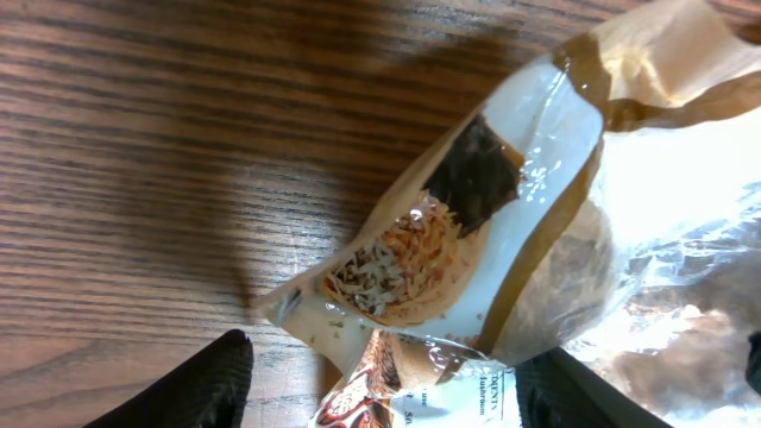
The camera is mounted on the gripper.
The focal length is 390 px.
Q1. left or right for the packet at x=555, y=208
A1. Right for the packet at x=555, y=208.

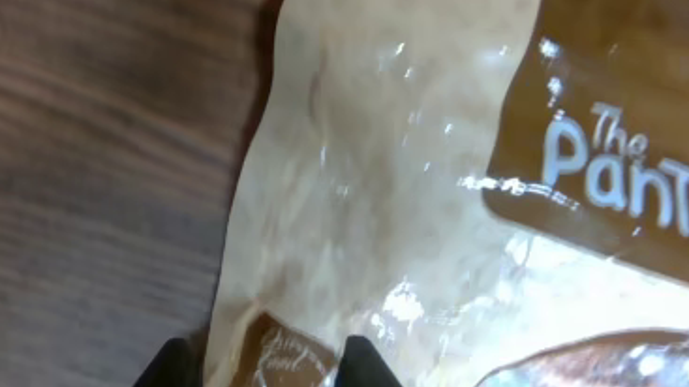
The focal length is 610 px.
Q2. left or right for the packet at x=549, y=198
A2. Right for the packet at x=549, y=198.

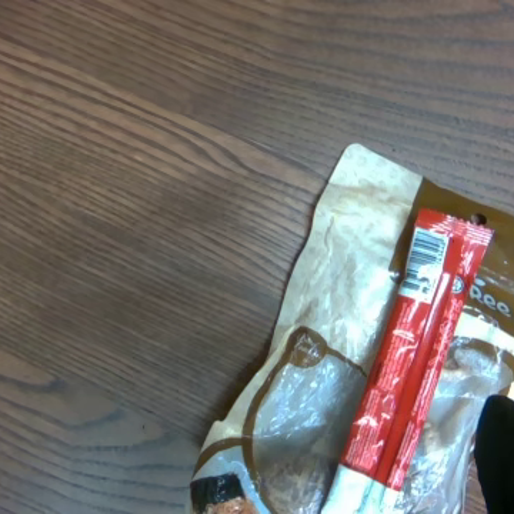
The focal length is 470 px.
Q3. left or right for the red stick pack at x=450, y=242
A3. Right for the red stick pack at x=450, y=242.

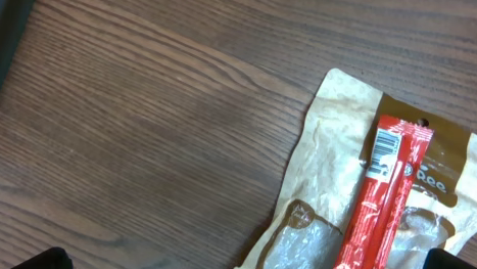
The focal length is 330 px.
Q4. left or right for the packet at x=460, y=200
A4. Right for the packet at x=460, y=200.

